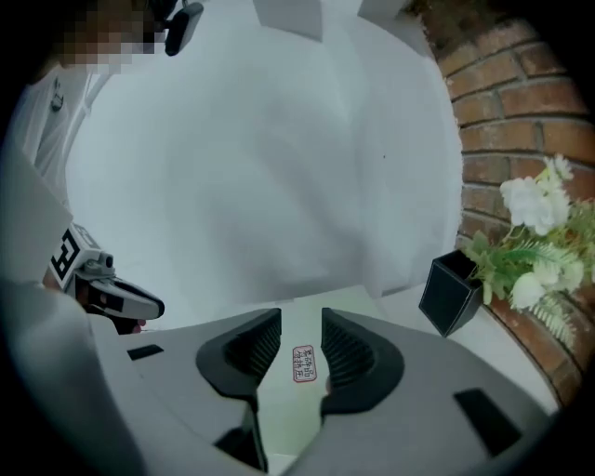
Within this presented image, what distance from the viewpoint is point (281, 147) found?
34.7 cm

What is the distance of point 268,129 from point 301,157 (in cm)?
12.5

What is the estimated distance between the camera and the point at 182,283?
19.39 inches

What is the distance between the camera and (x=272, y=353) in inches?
3.24

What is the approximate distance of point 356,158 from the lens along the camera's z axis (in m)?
0.340

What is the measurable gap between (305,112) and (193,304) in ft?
2.836

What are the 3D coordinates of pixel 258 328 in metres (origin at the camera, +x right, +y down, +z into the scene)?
(-0.024, 0.055, 0.073)

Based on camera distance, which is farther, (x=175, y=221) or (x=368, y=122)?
(x=175, y=221)

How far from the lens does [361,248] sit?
1.414ft

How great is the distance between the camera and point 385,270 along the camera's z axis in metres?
0.307

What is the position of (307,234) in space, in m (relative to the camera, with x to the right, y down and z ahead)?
(0.023, -0.006, 0.431)

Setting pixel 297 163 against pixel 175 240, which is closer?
pixel 297 163

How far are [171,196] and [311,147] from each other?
1.667 ft

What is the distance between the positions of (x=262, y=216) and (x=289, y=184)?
124mm

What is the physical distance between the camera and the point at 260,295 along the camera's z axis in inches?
20.48

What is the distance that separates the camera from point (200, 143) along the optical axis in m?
0.339
